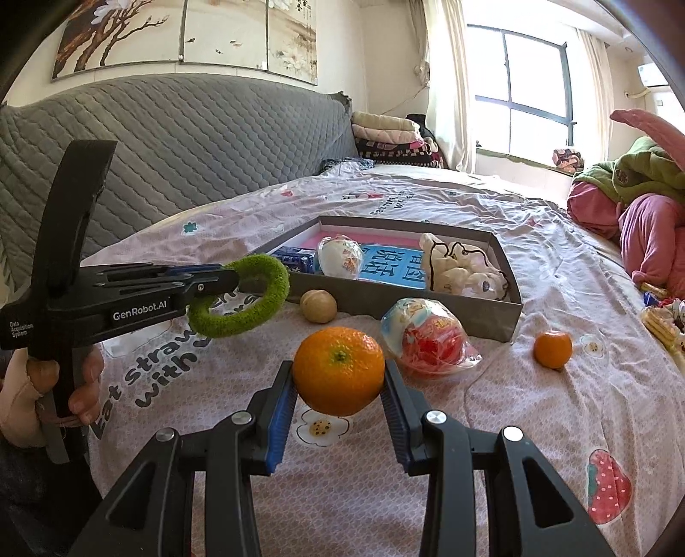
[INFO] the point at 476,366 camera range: 174 millimeters
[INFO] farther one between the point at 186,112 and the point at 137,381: The point at 186,112
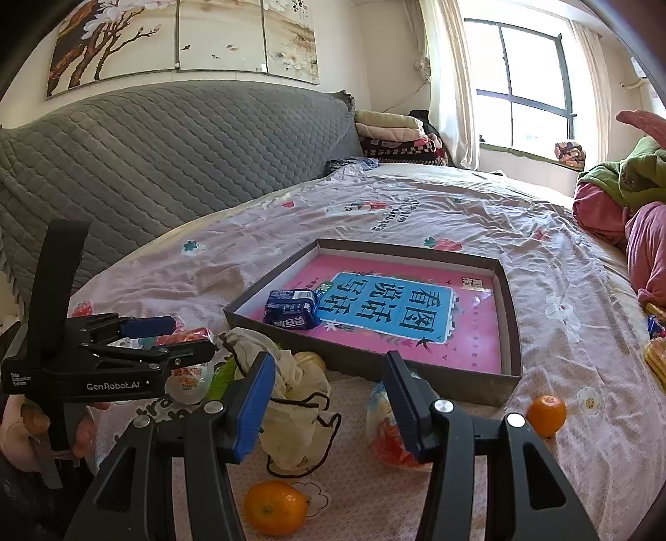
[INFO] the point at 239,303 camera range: 296 millimeters
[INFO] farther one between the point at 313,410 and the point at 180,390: The point at 180,390
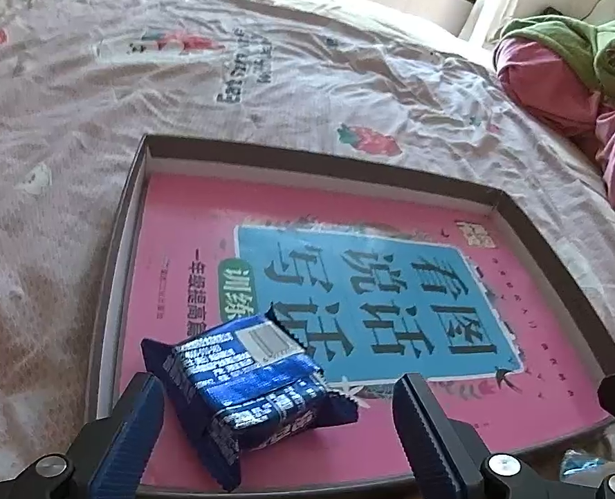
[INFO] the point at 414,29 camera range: 1146 millimeters
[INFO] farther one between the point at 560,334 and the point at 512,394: The point at 560,334
